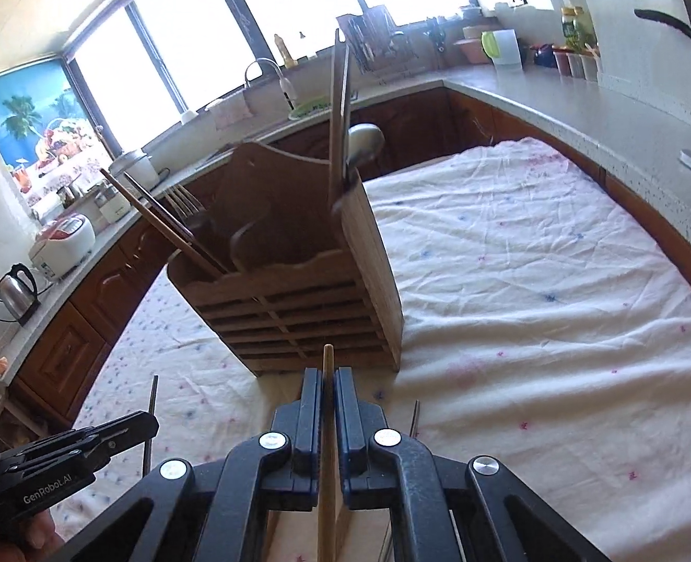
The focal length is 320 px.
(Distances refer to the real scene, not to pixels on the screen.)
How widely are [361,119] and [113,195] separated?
4.264ft

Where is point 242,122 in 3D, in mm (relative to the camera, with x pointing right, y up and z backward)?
(-585, 932, -1643)

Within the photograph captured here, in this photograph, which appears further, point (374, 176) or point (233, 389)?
point (374, 176)

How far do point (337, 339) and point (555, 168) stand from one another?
16.15 inches

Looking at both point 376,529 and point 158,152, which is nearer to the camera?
point 376,529

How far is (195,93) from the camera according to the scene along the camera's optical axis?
1.702m

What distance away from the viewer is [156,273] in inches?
52.01

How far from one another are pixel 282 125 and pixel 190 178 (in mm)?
491

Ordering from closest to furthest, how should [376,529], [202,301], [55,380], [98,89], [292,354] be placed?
[376,529] → [202,301] → [292,354] → [55,380] → [98,89]

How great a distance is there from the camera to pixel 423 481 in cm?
6.2

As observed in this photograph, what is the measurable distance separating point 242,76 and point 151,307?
178.5 cm

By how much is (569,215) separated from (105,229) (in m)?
1.894

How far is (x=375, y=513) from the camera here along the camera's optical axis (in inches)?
6.40

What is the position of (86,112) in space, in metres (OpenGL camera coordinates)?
(-1.900, 1.309, -1.573)

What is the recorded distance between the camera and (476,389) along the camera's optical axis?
0.206 meters

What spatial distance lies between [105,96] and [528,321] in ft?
9.036

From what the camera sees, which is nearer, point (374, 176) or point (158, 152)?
point (374, 176)

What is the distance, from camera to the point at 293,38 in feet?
4.680

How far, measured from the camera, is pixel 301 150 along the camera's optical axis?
1243mm

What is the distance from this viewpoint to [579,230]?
278 mm

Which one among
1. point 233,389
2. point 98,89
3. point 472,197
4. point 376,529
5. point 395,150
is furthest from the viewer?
point 98,89

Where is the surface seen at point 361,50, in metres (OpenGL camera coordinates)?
(0.093, 1.090, -1.242)

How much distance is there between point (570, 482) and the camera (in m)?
0.128
